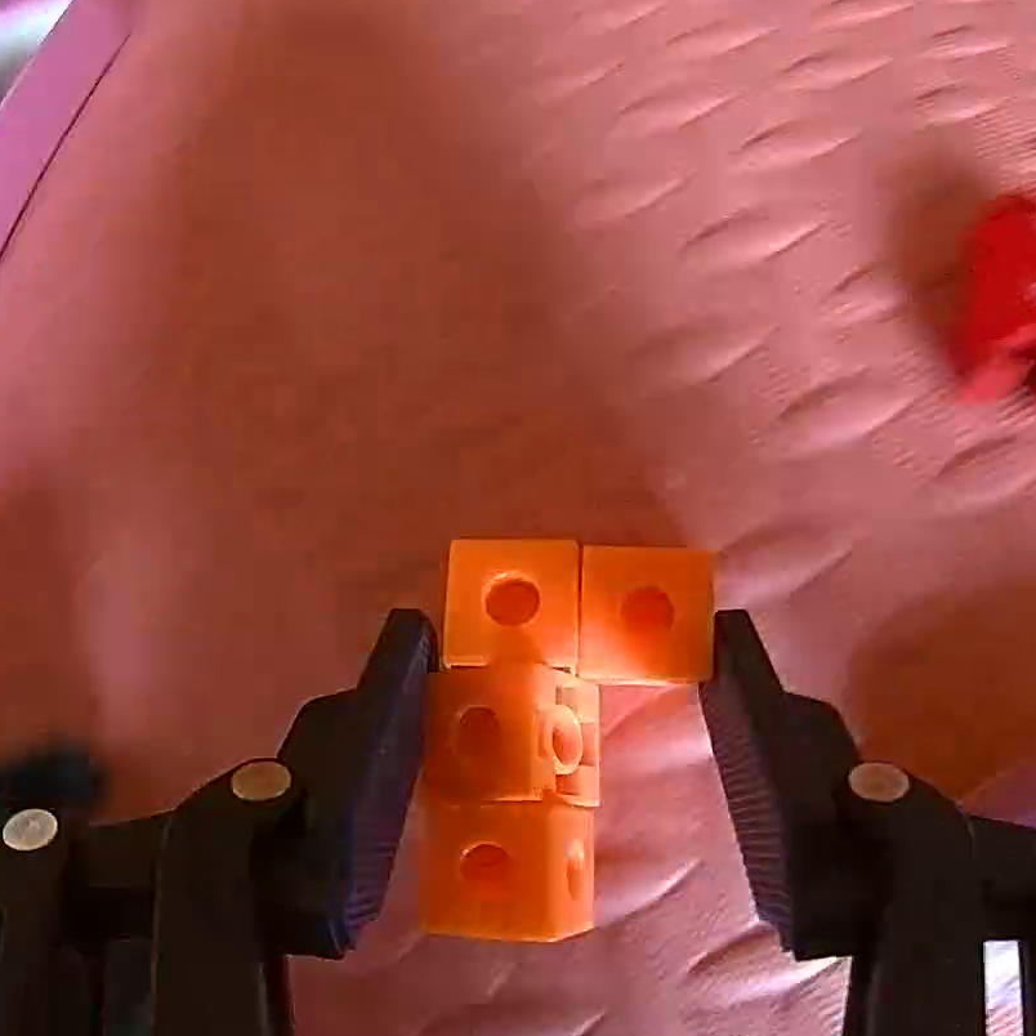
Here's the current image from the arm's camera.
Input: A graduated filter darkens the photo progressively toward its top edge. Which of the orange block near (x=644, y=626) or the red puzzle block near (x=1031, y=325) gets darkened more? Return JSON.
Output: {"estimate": "the red puzzle block"}
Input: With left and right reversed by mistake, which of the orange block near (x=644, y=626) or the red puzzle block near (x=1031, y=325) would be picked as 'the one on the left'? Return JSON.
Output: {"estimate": "the red puzzle block"}
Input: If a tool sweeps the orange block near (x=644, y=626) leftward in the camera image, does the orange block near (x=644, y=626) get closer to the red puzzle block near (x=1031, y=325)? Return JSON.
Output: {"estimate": "no"}
